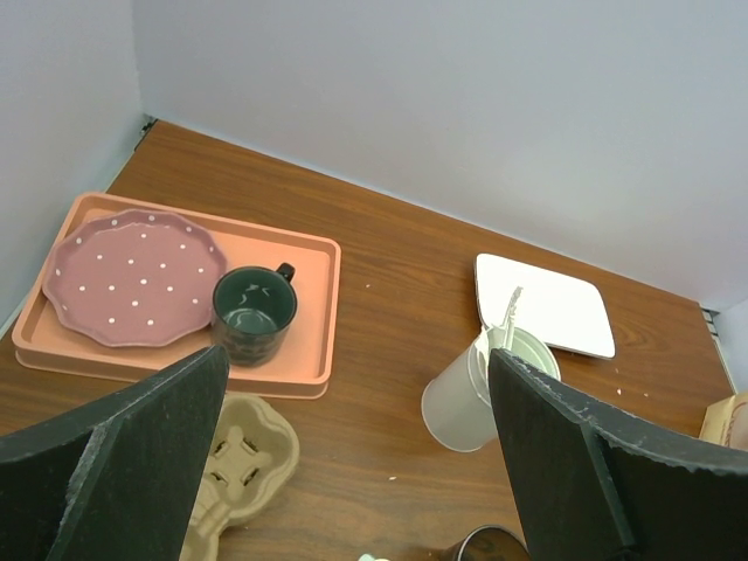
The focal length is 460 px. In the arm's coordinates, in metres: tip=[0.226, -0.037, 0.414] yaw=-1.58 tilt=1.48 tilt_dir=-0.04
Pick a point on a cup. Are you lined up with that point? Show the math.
Cup: pixel (255, 303)
Spot straight below the gripper: (247, 534)
Offset right in the picture ~ -0.034 m
Offset up in the picture ~ 0.229 m
Picture right, in the arm's axes = (cos(yaw), sin(yaw)) = (cos(-1.58), sin(-1.58)) = (-0.009, -1.000)
Picture up, in the arm's axes = (-sin(yaw), cos(yaw)) = (1.000, -0.009)
Move = offset right * picture right + offset up * picture up = -0.034 * (-0.009, -1.000) + 0.229 * (1.000, -0.009) = (0.229, 0.032) m
New position = tip + move = (0.226, -0.037) + (0.229, 0.032) = (0.455, -0.005) m
Distance to move = sqrt(0.229**2 + 0.032**2) = 0.231 m
Lined up (within 0.02 m)? 0.231 >= 0.02, so no
